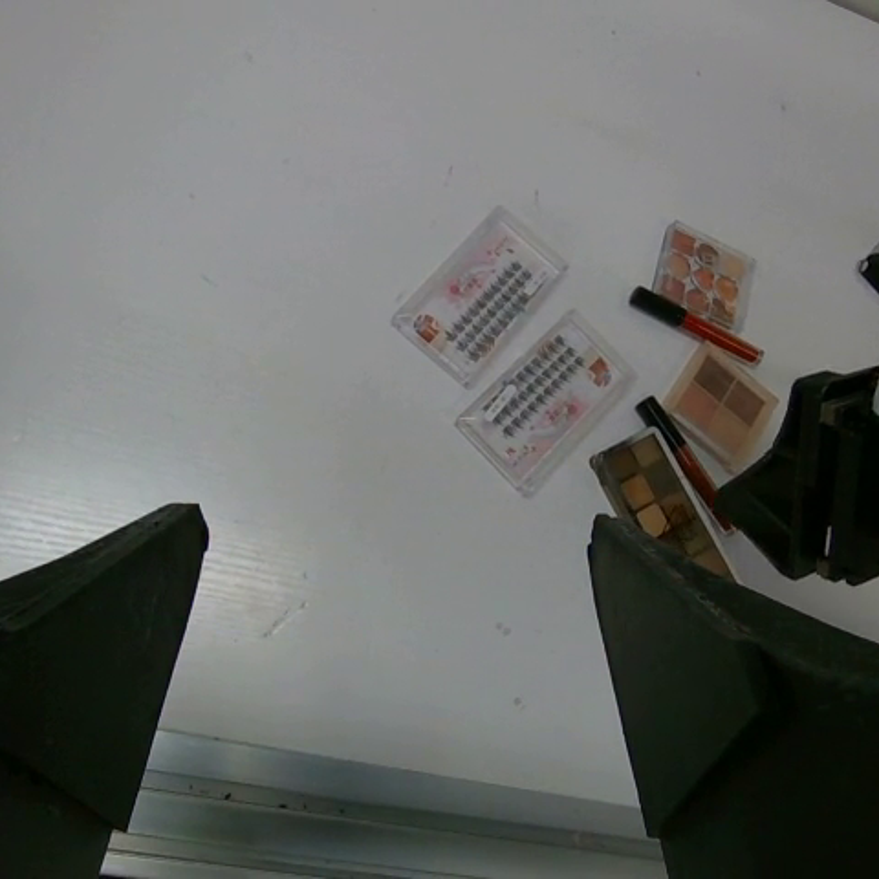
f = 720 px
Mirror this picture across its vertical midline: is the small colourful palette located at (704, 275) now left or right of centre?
Left
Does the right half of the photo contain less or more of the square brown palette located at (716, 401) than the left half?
More
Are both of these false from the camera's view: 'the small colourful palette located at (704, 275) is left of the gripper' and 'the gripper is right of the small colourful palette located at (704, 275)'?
Yes
